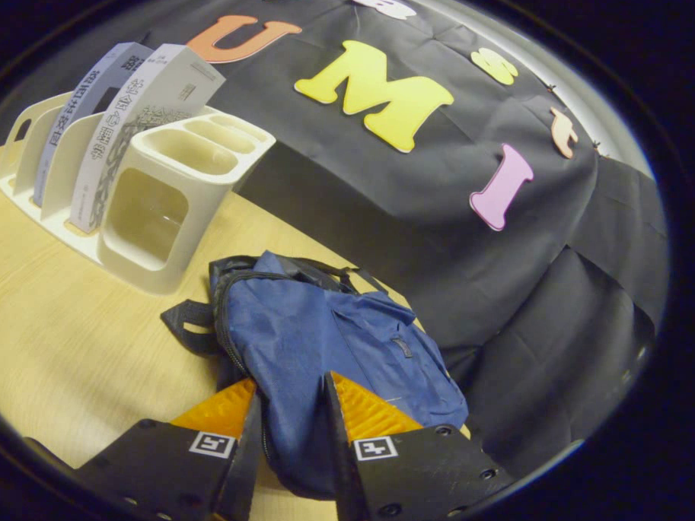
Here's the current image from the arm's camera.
Prompt: The spot at pixel (x=442, y=260) is how far from the camera?
Response: 0.713 m.

Prompt: Measured from the camera, is the spot at pixel (x=142, y=156) farther than the spot at pixel (x=112, y=402)?
Response: Yes.

Prompt: From the camera, how far is the spot at pixel (x=425, y=274)?
Response: 0.740 m.

Prompt: Farther one, the spot at pixel (x=104, y=297) or the spot at pixel (x=464, y=204)?
Response: The spot at pixel (x=464, y=204).

Prompt: i need the depth for the spot at pixel (x=471, y=215)
Response: 0.643 m.

